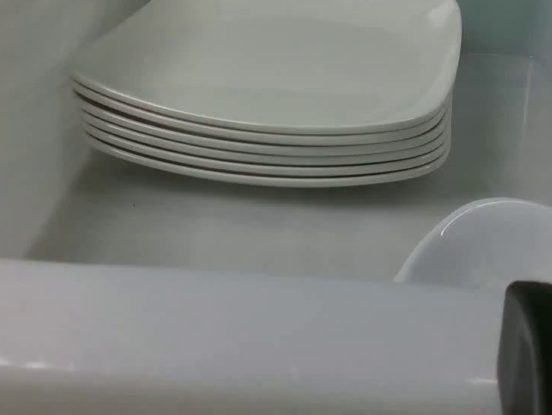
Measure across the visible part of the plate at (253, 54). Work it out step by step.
True span ~ 24.4 cm
Edges: (102, 36), (455, 73)
Span in pixels = sqrt((455 - 102)**2 + (73 - 36)**2) = 355 px
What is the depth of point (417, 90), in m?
0.429
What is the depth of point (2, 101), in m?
0.364
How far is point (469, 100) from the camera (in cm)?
54.9
